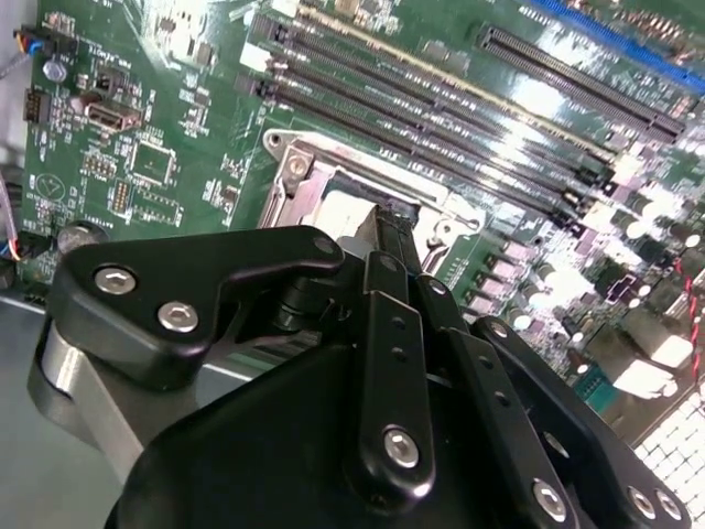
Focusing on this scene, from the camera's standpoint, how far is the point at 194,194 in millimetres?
191

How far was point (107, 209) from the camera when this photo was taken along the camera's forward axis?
19.4cm

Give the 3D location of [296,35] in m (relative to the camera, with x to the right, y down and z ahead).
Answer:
(-0.020, -0.081, 0.157)

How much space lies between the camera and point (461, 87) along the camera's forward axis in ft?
0.55

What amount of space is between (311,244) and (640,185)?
0.519 ft

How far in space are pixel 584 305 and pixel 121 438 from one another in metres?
0.21

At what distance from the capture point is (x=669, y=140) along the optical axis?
0.17 meters

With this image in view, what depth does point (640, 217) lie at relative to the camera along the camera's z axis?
190mm

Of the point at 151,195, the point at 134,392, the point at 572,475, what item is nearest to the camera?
the point at 134,392

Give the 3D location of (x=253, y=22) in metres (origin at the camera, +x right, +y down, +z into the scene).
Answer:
(-0.032, -0.080, 0.145)

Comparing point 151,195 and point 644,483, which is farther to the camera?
point 151,195

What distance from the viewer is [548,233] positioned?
0.20 meters

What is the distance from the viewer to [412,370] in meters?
0.08

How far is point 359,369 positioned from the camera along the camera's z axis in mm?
80

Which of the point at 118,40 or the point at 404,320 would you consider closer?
the point at 404,320

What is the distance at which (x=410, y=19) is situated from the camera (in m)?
0.16

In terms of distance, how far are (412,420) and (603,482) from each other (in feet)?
0.15

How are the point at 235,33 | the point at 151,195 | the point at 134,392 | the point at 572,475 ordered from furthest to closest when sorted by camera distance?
the point at 151,195, the point at 235,33, the point at 572,475, the point at 134,392

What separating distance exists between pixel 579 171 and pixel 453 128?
5.7 cm

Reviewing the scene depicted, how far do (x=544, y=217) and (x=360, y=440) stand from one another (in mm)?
160

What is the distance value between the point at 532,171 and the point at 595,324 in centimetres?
9.4

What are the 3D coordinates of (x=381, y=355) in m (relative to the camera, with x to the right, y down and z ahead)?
(0.006, 0.018, 0.082)
